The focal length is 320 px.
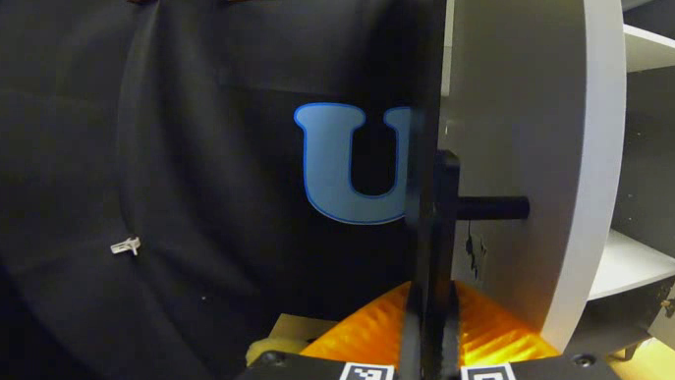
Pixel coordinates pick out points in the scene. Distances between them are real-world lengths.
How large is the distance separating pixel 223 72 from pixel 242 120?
94mm

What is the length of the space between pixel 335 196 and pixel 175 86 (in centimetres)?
34.9

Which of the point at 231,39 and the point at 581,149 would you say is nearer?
the point at 581,149

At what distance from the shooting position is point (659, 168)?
0.24 m

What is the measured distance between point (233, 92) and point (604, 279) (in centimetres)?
56.6

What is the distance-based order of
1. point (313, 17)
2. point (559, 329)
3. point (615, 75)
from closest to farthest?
1. point (615, 75)
2. point (559, 329)
3. point (313, 17)

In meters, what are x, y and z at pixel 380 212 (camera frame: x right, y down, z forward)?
(0.065, 0.040, 0.481)

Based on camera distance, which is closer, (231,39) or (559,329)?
(559,329)

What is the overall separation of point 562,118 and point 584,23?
0.120ft

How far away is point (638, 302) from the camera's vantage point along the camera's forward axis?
255 mm

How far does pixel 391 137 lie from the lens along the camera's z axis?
44.5 cm

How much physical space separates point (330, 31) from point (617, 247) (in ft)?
1.78

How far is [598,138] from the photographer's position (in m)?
0.07

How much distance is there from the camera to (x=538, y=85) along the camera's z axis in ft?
0.29

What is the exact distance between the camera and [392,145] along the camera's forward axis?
449mm

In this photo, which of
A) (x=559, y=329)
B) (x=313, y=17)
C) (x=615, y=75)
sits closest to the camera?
(x=615, y=75)

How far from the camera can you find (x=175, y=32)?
1.472 ft

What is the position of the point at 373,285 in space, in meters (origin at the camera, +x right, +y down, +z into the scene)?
(0.052, 0.187, 0.520)

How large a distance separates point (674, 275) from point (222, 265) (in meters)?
0.68

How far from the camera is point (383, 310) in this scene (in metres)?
0.11

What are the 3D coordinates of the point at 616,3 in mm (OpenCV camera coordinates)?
(82, -63, 50)

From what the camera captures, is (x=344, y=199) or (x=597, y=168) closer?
(x=597, y=168)

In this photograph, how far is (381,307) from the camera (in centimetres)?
11.5
